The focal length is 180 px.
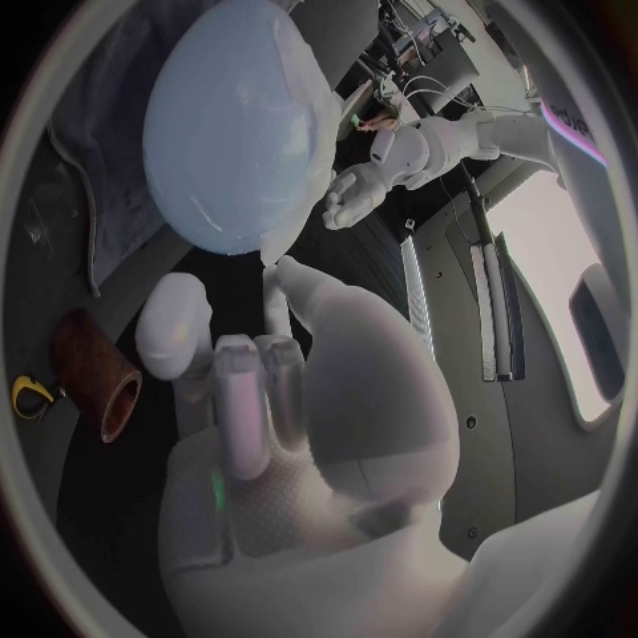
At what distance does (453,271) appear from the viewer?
1585mm

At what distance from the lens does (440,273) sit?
1.742m

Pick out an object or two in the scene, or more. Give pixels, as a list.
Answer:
- pale blue balloon (226, 126)
- white sheet mask (309, 160)
- cloth (80, 160)
- brown cylinder (100, 379)
- yellow handle (27, 391)
